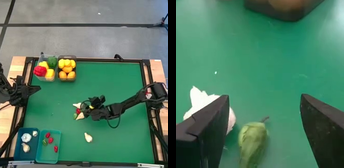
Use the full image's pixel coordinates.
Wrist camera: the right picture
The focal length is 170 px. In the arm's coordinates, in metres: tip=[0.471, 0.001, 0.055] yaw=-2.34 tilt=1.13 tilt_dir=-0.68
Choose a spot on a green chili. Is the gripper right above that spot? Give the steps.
Green chili: pixel (252, 138)
Where the gripper would land: (273, 140)
Gap right in the image ≈ -0.016 m
Gap up in the image ≈ -0.005 m
Image right, in the arm's axes = (cos(yaw), sin(yaw)) = (cos(-2.34), sin(-2.34)) = (-0.696, -0.718)
Image up, in the arm's axes = (-sin(yaw), cos(yaw)) = (0.718, -0.696)
Move = gap right × image right + gap up × image up = -0.016 × (-0.696, -0.718) + (-0.005) × (0.718, -0.696) = (0.008, 0.015) m
New position = tip + move = (0.471, 0.001) + (0.008, 0.015) = (0.479, 0.016) m
Length of the move = √(0.008² + 0.015²) = 0.017 m
Lined up (within 0.02 m)? 0.017 < 0.02, so yes
